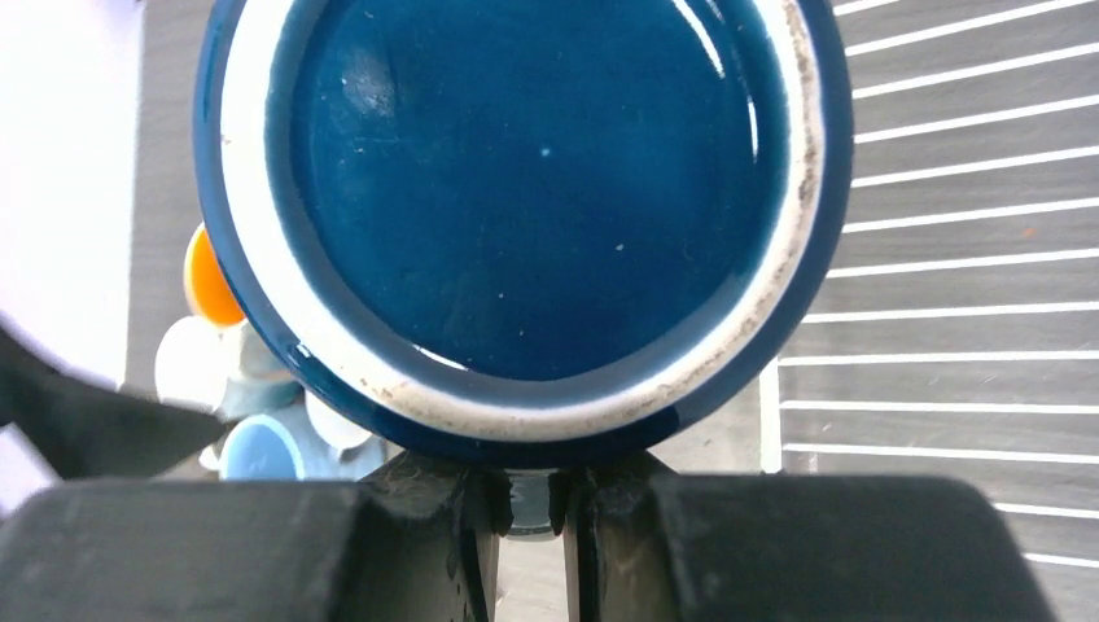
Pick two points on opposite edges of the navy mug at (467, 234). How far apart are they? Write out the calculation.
Real size: about 8.9 cm
Edges: (209, 234), (839, 234)
Size in the image = 839 - 209 = 630 px
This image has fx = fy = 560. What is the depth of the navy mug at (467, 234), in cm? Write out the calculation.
Depth = focal length * real size / size in the image = 560 * 8.9 / 630 = 7.9 cm
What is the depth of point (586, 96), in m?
0.081
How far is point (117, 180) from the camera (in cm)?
65.5
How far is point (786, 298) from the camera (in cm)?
8.0
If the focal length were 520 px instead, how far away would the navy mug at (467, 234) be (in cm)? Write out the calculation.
Depth = focal length * real size / size in the image = 520 * 8.9 / 630 = 7.3 cm
